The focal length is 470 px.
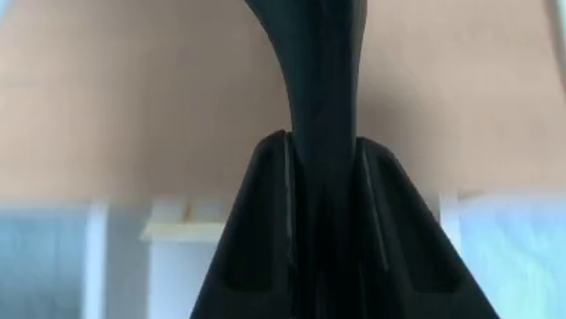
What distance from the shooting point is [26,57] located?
0.209 meters

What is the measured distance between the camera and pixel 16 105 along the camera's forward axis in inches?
8.09

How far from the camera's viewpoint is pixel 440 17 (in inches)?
8.42

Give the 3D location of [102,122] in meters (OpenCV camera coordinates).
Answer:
(-0.079, -0.016, 0.205)

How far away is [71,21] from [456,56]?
0.580ft

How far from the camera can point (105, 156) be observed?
0.201 meters

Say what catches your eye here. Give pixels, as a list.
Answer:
- black utensil handle (312, 9)

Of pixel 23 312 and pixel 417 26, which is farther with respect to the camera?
pixel 23 312

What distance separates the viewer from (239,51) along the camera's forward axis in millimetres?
212

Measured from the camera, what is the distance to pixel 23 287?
95.0cm

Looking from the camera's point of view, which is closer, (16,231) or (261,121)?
(261,121)

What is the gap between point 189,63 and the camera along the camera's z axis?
21.1 cm

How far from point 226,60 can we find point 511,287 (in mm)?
925

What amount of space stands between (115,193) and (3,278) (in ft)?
3.076

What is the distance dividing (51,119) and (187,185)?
0.068 metres

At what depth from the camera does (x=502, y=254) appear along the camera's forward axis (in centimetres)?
93.8

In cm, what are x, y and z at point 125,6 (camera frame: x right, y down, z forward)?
(-7.3, -7.1, 21.7)
